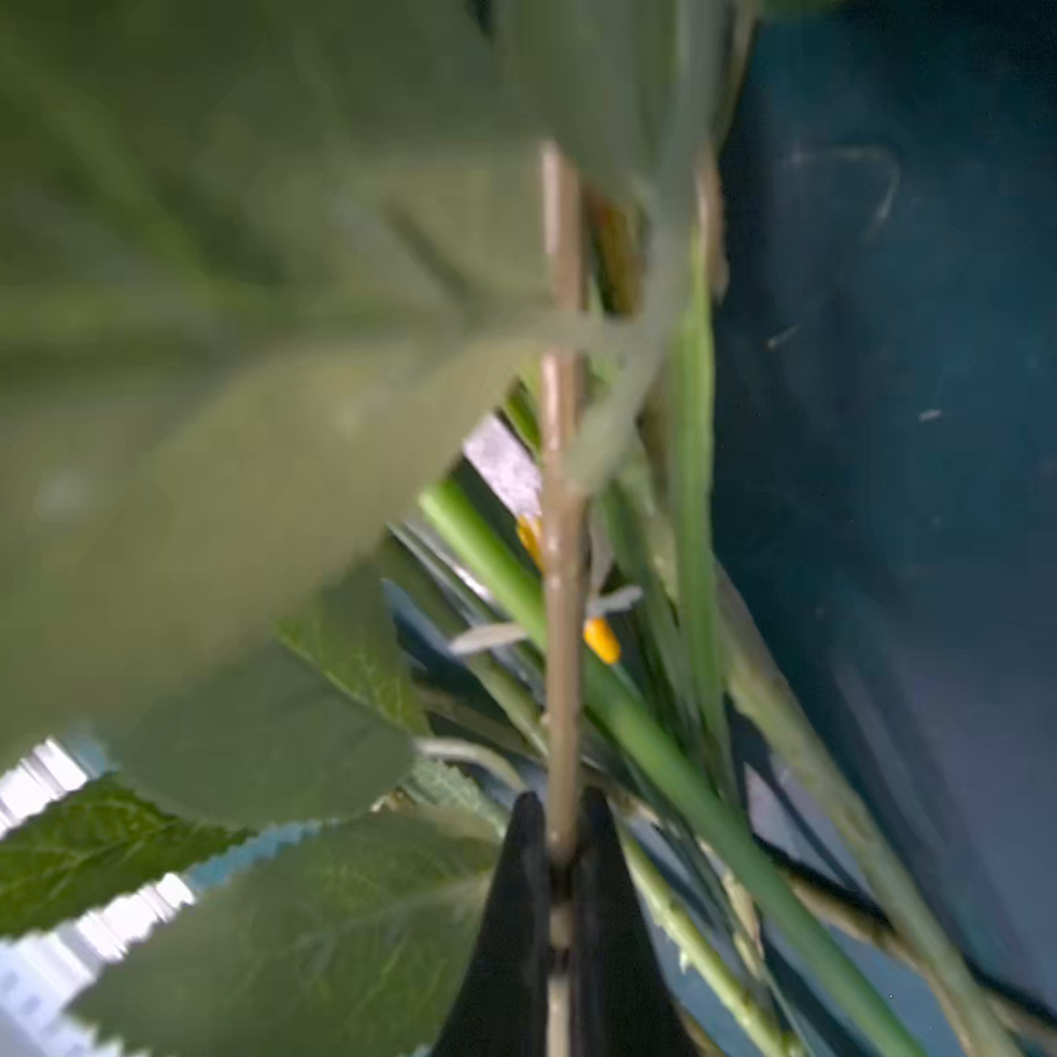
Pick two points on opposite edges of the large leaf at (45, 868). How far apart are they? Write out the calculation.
Real size ≈ 1.5 cm
Edge pixels: (24, 821), (68, 919)
Size in pixels = √((68 - 24)² + (919 - 821)²) = 107 px
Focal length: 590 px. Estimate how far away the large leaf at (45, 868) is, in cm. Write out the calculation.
Depth = focal length × real size / size in pixels = 590 × 1.5 / 107 = 8.3 cm
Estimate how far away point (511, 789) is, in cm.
12.3
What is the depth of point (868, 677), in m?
0.097
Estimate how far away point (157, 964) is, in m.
0.075
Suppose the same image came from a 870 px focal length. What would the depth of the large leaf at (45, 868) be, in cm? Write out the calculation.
Depth = focal length × real size / size in pixels = 870 × 1.5 / 107 = 12.2 cm
